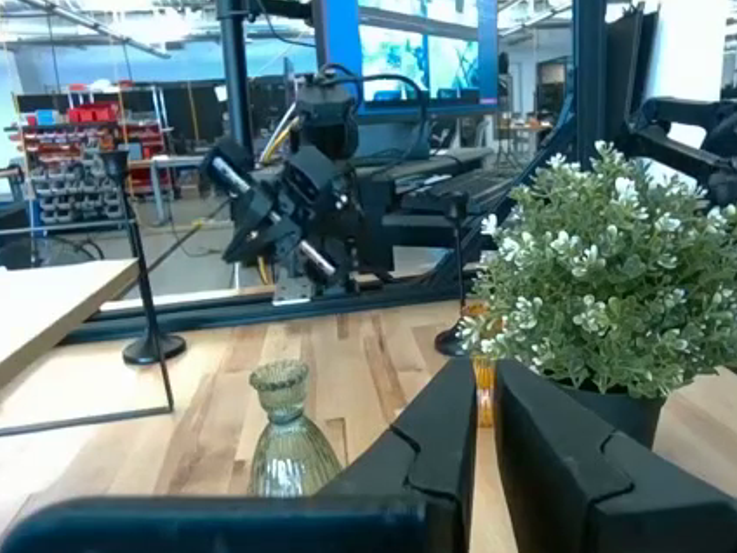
From the lens, pixel column 75, row 237 is about three thousand three hundred eighteen millimetres away.
Out of pixel column 482, row 13 and pixel column 84, row 213, the one further from the camera is pixel column 84, row 213.
By my estimate, pixel column 624, row 468 is sixty-one millimetres from the camera.
The picture puts pixel column 358, row 21 at a depth of one thousand one hundred ninety-seven millimetres.
